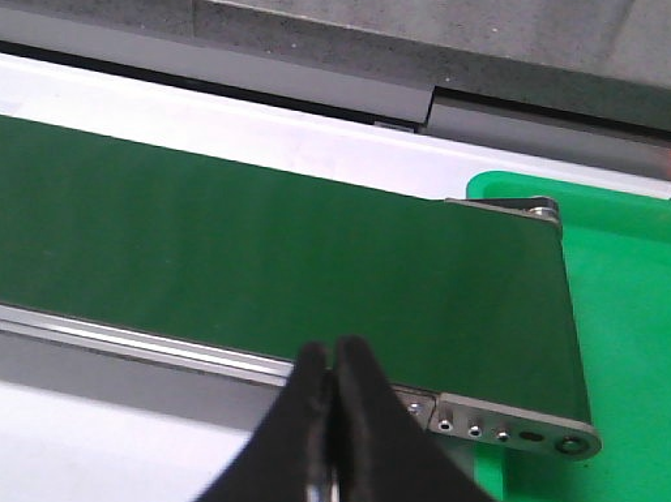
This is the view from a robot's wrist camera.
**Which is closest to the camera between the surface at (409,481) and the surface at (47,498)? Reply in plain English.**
the surface at (409,481)

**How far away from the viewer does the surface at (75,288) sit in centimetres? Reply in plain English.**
Around 33.0 cm.

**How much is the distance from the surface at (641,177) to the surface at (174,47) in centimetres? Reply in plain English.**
My estimate is 44.0 cm.

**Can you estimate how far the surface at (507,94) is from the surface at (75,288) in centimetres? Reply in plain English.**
roughly 38.6 cm

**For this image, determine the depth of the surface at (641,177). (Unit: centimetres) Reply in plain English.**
59.2 cm from the camera.

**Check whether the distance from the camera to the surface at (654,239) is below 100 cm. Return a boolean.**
true

